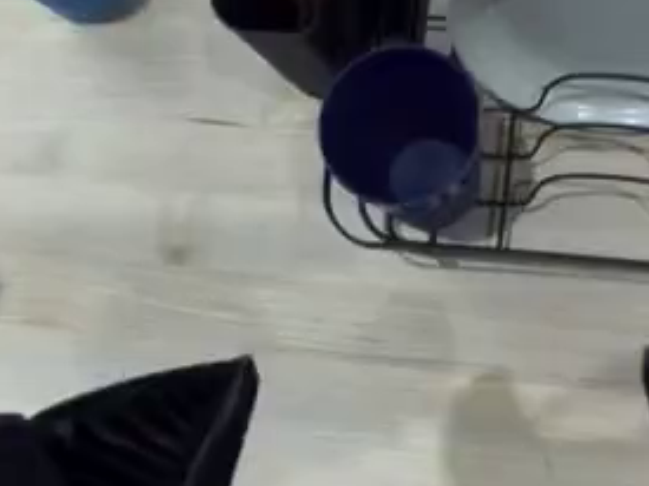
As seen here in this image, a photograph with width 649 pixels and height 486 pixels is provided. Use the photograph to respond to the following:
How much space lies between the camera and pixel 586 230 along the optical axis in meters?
0.483

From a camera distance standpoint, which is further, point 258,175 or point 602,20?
point 258,175

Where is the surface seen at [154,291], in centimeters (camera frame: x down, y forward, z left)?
(3.0, 53.8, 10.1)

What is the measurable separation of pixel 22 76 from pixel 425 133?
0.269 meters

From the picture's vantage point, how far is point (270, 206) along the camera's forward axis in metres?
0.531

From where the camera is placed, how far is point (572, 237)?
0.484 meters

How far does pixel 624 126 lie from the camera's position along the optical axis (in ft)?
1.567

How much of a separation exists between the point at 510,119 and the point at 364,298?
0.136 metres

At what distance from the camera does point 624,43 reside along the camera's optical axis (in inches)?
17.52

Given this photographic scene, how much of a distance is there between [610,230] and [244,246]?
0.710 feet

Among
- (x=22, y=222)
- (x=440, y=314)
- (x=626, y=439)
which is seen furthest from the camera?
(x=22, y=222)

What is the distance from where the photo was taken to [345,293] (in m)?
0.510

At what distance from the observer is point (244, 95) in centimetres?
54.8

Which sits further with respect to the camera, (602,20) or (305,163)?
(305,163)

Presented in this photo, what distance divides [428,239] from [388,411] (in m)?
0.103

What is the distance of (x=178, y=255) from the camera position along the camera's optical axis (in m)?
0.538

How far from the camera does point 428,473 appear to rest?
48.0 cm

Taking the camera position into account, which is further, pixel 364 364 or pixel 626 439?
pixel 364 364

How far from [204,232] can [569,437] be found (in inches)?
9.78

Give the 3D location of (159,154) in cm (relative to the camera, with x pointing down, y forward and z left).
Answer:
(-5.4, 55.3, 10.0)

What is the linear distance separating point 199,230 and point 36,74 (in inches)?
5.95

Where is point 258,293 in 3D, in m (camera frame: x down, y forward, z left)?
(0.031, 0.523, 0.038)

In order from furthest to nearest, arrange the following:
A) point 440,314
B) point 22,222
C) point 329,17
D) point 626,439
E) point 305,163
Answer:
point 22,222, point 305,163, point 440,314, point 626,439, point 329,17
